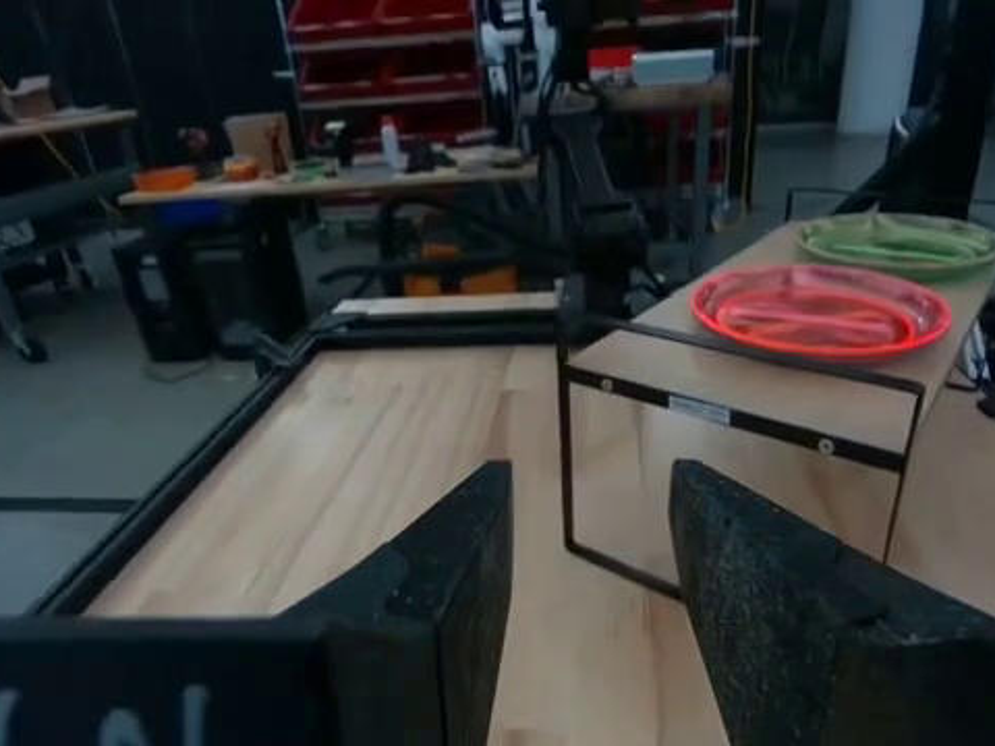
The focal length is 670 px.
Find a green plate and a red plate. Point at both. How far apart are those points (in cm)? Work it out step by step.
Green plate: pixel (921, 247), depth ≈ 54.5 cm
Red plate: pixel (842, 313), depth ≈ 44.0 cm
Difference across the image ≈ 13.0 cm
Depth difference = 54.5 - 44.0 = 10.5 cm
Distance = √(difference across the image² + depth difference²) = √(13.0² + 10.5²) = 16.7 cm
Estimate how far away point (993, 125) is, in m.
0.643
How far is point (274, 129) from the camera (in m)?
3.246
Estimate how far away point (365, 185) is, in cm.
282.8
